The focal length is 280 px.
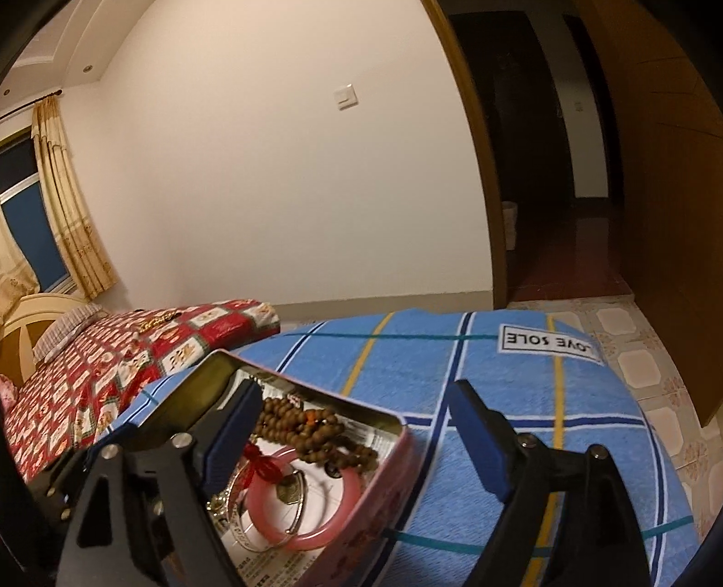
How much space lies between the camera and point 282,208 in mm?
1278

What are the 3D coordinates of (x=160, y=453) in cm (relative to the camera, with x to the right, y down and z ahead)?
(-5.9, 4.6, 5.6)

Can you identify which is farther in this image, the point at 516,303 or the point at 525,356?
the point at 516,303

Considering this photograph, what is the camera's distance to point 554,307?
3.673ft

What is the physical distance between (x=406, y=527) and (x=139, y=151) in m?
2.302

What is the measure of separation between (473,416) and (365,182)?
1137 mm

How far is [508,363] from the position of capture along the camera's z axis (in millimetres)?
175

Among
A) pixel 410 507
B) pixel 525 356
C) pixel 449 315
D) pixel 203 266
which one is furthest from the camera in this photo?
pixel 203 266

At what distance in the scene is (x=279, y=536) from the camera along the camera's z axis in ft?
0.366

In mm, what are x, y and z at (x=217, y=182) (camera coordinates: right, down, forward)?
(-772, -618, 1294)

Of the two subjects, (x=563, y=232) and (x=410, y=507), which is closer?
(x=410, y=507)

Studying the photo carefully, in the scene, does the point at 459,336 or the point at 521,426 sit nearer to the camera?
the point at 521,426

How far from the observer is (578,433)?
0.361ft

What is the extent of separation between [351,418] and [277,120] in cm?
127.9

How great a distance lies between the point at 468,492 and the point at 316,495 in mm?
92

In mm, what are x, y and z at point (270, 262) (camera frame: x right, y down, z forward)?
(-500, -175, 1481)

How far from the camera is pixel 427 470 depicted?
0.448 ft

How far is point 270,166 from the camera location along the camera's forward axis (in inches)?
46.20

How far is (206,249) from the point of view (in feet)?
5.190

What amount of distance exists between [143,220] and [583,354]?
245.5 centimetres

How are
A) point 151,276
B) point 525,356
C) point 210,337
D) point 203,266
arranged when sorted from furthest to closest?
point 151,276 → point 203,266 → point 210,337 → point 525,356

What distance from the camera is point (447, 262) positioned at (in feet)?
3.890

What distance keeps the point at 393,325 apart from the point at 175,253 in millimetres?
2033
